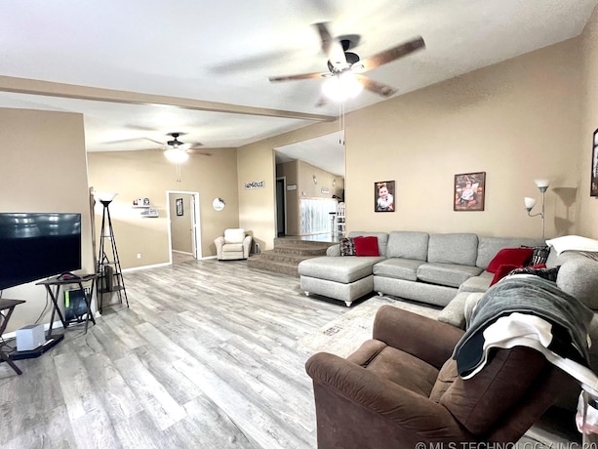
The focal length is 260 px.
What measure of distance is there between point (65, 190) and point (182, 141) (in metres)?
3.11

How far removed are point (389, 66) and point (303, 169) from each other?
5.52m

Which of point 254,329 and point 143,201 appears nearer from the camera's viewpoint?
point 254,329

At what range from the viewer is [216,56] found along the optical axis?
2.77m

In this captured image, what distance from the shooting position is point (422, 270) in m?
3.65

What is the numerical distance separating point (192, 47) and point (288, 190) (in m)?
6.48

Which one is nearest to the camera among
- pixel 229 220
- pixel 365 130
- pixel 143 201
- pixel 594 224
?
pixel 594 224

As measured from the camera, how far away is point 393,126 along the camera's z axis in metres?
4.77

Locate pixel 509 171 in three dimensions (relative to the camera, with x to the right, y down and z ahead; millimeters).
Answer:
(2975, -749, 3635)

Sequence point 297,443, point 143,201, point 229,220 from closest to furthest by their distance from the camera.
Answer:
1. point 297,443
2. point 143,201
3. point 229,220

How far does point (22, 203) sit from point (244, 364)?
10.8 feet

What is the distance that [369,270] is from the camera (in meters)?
4.15

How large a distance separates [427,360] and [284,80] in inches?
113

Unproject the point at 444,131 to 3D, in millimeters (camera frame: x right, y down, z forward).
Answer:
(2355, -1506, 4196)

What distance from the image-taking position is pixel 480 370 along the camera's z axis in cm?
94

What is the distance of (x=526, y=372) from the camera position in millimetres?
847

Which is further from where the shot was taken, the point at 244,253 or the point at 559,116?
the point at 244,253

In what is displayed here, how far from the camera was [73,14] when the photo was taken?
1994 mm

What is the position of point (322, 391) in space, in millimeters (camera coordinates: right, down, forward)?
(123, 871, 1345)

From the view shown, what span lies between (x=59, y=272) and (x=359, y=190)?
483 cm

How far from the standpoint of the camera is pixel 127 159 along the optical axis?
6.53 m

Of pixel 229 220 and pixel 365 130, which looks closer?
pixel 365 130

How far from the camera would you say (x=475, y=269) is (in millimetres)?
3462
